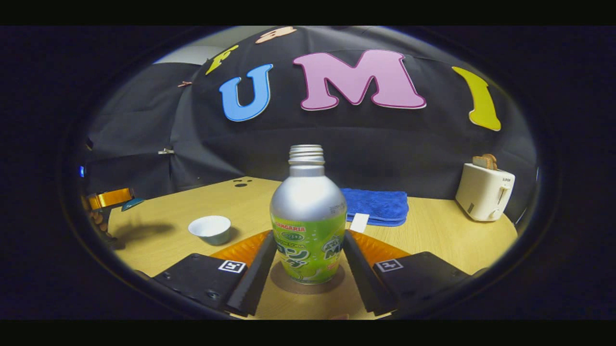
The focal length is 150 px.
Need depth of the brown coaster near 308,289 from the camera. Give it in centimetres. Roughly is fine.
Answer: The estimated depth of the brown coaster near 308,289 from the camera is 13 cm.
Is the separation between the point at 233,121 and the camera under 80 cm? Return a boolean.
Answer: True
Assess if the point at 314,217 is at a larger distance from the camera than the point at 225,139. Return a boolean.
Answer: False
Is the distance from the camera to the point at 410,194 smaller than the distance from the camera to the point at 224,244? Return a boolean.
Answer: False
